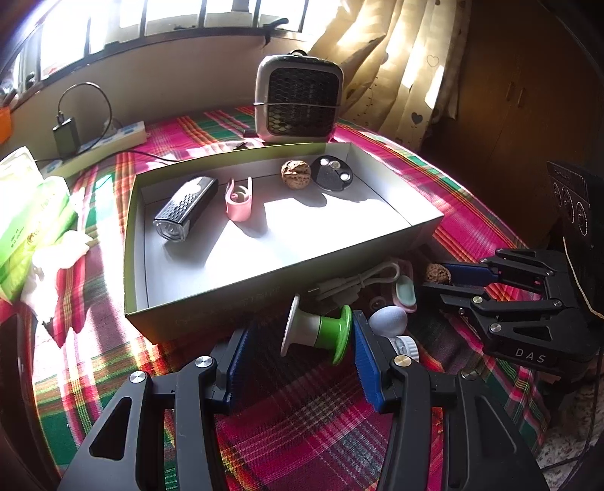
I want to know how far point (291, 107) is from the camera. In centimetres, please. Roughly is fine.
Looks like 26 centimetres.
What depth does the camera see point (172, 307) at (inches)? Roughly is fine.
4 inches.
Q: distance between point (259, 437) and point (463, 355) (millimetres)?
147 millimetres or so.
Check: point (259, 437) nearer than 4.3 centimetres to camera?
nope
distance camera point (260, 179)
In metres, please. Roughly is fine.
I'd estimate 0.23 metres.
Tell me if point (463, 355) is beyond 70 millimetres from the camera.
yep
